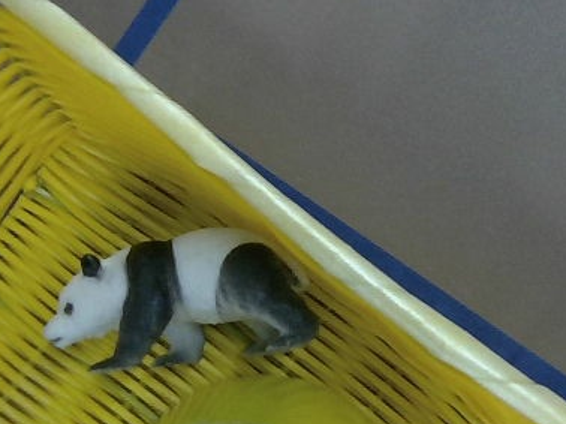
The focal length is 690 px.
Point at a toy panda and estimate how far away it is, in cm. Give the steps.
Pixel: (217, 276)
Endpoints: (58, 311), (305, 283)
Size in the image = √((305 - 58)² + (311 - 283)²) = 249 px
Physical size ≈ 8.1 cm
Depth = focal length × physical size / size in the image = 690 × 8.1 / 249 = 22.4 cm
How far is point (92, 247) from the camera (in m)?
0.254
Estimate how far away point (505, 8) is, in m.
0.260
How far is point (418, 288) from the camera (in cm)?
26.0
